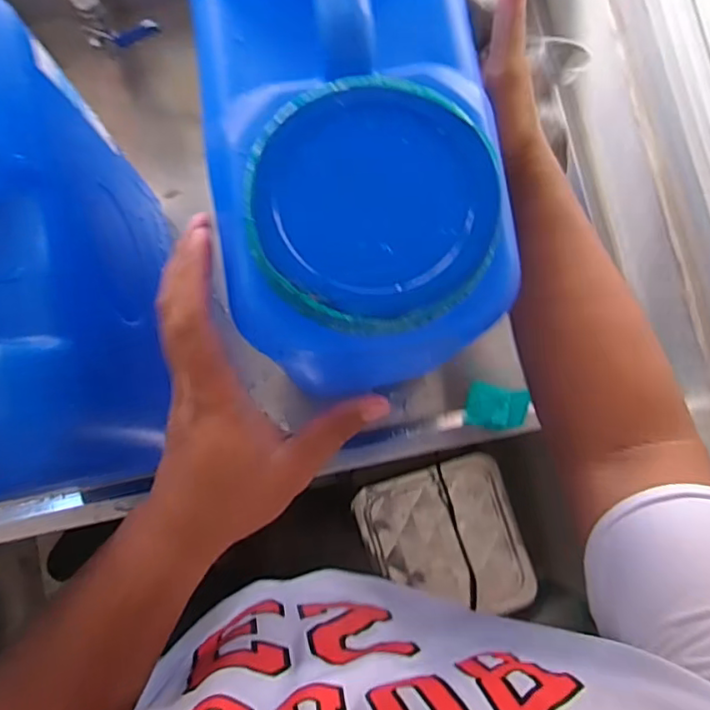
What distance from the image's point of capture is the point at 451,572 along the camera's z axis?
1106mm

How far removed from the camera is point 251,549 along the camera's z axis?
1372 millimetres

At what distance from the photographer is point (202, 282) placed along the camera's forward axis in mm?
323

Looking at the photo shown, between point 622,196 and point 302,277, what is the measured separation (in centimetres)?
52.3

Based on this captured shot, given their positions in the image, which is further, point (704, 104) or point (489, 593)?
point (489, 593)

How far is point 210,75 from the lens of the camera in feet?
1.24

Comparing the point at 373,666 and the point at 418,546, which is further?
the point at 418,546

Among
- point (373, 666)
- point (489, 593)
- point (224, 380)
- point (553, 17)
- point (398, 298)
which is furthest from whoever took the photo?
point (489, 593)

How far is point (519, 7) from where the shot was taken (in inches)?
16.19

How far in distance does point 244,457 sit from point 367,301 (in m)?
0.12

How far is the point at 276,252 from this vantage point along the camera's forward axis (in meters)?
0.28

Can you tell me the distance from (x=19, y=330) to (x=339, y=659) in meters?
0.28

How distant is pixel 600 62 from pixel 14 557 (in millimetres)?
1492

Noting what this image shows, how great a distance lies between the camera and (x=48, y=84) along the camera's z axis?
1.352 ft

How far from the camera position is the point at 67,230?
398 mm

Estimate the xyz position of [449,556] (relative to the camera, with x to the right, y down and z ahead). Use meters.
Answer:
(0.174, 0.369, 1.109)

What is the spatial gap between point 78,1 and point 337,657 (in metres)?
0.68

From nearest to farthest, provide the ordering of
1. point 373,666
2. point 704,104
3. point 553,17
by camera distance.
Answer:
1. point 373,666
2. point 704,104
3. point 553,17

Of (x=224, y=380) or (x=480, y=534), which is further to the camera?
(x=480, y=534)

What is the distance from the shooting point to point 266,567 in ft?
4.49

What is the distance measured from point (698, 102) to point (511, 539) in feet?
2.58

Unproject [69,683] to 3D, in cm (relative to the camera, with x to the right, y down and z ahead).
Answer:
(-15.8, 18.2, 33.4)

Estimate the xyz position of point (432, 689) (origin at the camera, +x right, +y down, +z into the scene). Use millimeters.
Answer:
(41, 176, 319)
